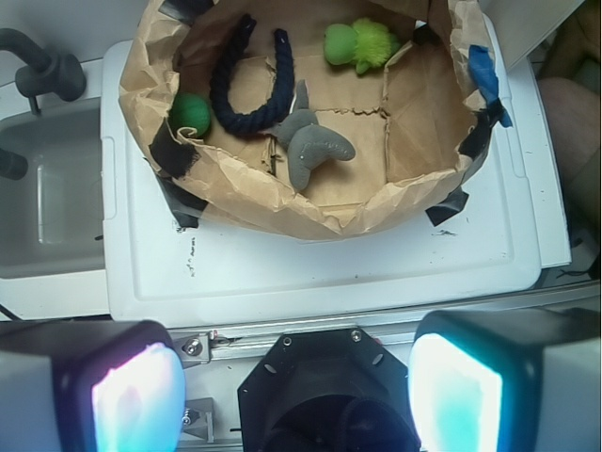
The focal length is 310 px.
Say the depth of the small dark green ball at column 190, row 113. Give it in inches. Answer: Depth: 10.4 inches.
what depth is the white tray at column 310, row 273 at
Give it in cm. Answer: The camera is 27.5 centimetres from the white tray at column 310, row 273.
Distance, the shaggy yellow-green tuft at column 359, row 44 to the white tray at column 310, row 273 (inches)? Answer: About 8.2 inches apart.
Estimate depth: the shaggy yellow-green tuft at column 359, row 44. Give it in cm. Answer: Approximately 27.0 centimetres.
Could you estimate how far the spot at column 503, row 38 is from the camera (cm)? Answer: Somewhere near 28.1 centimetres.
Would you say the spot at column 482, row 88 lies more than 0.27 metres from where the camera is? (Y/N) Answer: N
